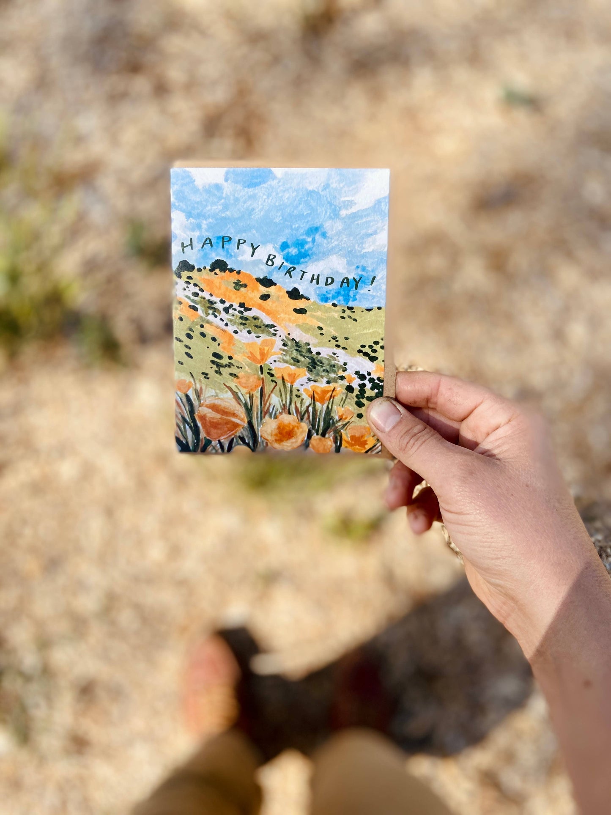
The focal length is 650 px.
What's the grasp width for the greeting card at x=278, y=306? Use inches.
4.1 inches
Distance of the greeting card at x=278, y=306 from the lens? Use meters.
0.323 meters
